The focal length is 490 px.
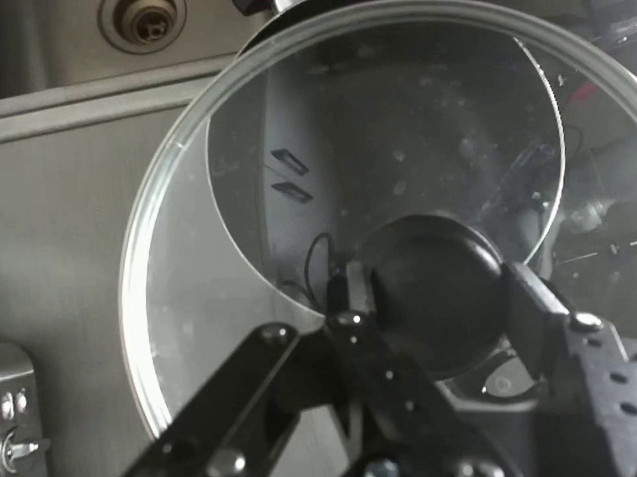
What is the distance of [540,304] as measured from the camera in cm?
13.3

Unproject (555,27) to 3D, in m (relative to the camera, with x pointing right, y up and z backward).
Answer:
(0.105, 0.094, -0.211)

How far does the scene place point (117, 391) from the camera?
430 millimetres

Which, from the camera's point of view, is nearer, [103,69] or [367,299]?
[367,299]

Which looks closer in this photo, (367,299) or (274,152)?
(367,299)

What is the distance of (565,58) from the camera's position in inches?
8.36

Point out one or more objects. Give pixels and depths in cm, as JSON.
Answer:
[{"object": "sink drain", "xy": [151, 25], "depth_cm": 69.5}]

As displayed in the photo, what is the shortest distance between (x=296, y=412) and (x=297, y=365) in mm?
14

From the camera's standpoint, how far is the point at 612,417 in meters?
0.083

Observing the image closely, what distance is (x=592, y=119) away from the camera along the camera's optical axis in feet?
0.699

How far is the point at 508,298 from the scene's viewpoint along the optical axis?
156 millimetres

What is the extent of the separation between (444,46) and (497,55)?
0.082ft

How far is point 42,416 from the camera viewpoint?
0.430 metres

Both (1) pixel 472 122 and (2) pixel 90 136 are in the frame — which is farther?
(2) pixel 90 136

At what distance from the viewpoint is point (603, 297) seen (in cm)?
21.1

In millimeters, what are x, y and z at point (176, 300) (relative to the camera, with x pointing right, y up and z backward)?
(-64, -28, -225)

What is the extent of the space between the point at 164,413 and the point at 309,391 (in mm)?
123

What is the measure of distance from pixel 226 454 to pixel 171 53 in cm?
67.5
